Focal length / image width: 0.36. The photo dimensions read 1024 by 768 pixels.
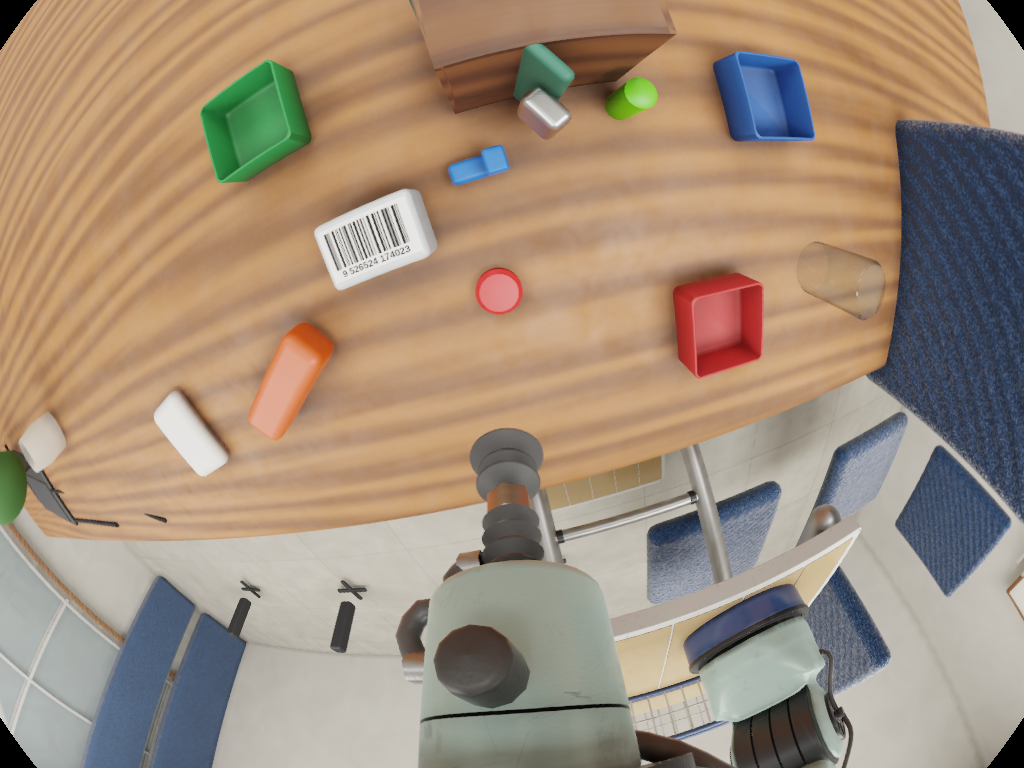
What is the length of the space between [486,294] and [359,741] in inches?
137.28

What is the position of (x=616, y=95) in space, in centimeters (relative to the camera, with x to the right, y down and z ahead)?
(8.5, -23.4, 22.7)

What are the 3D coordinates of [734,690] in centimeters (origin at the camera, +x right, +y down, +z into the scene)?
(24.6, 33.9, 25.3)

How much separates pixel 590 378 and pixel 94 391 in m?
0.838

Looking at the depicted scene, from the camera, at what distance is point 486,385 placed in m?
0.389

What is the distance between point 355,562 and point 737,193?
2.187m

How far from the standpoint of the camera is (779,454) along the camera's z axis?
155.4 centimetres

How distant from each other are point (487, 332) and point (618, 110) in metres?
0.243

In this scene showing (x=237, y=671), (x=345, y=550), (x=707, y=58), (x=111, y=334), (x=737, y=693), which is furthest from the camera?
(x=237, y=671)

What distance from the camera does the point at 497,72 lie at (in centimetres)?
18.0

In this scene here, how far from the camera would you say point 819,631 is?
0.618m

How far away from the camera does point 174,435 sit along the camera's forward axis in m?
0.369

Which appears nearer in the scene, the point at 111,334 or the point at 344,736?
the point at 111,334

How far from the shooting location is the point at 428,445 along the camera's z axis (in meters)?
0.423

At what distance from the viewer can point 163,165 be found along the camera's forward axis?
0.229 meters

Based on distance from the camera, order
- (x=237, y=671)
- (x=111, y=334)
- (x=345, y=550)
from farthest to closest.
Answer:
1. (x=237, y=671)
2. (x=345, y=550)
3. (x=111, y=334)

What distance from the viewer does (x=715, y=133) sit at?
266mm

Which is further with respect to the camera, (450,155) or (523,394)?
(523,394)

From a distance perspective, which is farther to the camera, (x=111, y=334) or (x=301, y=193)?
(x=111, y=334)

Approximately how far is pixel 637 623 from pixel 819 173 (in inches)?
21.87

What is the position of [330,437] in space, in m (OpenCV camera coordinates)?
(-0.223, 0.066, 0.412)

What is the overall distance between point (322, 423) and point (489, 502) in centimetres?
37.4

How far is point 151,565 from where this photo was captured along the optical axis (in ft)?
6.646
